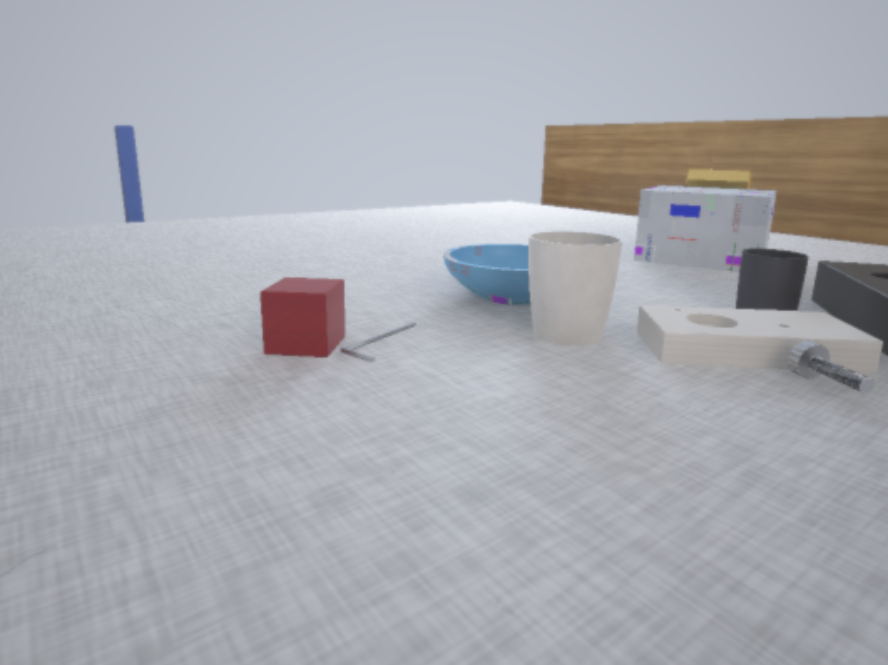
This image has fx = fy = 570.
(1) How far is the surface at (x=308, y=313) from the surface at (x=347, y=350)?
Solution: 1.2 in
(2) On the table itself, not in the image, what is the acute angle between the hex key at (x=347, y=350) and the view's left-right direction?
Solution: 55 degrees
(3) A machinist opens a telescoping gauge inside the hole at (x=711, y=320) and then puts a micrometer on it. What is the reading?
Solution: 1.1 in
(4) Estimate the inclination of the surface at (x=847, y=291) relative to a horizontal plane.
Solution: 90 degrees
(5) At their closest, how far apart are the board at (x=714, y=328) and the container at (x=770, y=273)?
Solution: 1.4 in
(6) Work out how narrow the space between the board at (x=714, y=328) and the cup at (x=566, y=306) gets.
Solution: 0.8 in
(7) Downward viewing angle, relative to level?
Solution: 18 degrees
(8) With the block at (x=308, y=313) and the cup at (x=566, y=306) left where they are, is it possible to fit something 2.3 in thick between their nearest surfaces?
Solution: Yes
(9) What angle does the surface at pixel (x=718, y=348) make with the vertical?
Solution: 0 degrees
